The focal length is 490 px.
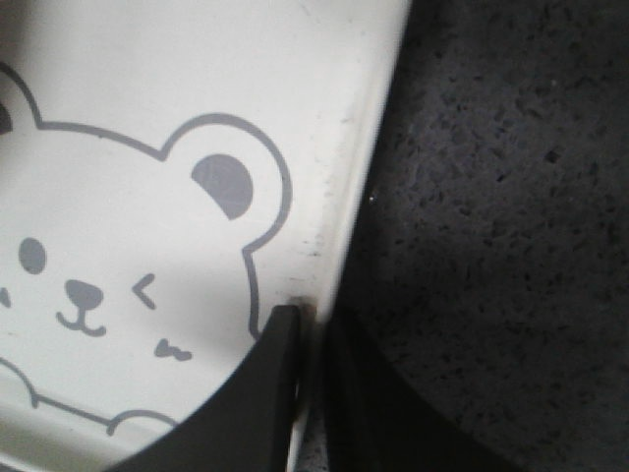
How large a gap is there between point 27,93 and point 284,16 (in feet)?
0.236

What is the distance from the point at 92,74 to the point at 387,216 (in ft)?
0.267

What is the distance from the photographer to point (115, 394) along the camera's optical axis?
141mm

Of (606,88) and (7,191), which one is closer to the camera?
(606,88)

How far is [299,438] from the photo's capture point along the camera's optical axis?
0.130 meters

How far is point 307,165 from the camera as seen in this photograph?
0.377ft

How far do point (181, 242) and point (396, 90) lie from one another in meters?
0.066

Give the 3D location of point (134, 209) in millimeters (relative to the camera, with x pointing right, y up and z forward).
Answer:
(-47, 2, 127)

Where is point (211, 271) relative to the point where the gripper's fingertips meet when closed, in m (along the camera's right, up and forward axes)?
(-0.027, 0.016, 0.006)

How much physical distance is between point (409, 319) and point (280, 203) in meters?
0.043

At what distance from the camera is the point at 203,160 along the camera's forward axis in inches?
4.74

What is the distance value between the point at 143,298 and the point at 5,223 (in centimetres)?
4.6

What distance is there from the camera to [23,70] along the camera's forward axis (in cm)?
12.6

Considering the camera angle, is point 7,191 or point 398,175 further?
point 7,191

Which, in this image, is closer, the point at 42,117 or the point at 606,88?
the point at 606,88

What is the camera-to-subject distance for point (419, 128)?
0.110 meters

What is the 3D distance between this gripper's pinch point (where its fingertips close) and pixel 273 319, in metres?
0.020

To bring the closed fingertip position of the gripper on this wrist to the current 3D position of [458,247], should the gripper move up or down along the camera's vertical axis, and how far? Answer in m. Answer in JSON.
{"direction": "up", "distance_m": 0.023}

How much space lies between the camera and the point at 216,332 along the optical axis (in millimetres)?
129

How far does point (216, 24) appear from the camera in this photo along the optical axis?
4.45 inches

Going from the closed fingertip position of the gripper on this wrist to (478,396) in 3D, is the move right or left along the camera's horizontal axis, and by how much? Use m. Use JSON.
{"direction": "right", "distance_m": 0.040}

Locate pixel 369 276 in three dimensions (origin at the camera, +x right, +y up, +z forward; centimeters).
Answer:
(1.4, -1.4, 12.0)

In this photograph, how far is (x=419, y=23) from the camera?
105 millimetres

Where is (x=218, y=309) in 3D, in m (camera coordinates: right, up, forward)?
(-0.025, -0.024, 0.128)

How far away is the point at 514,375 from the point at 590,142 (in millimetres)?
56
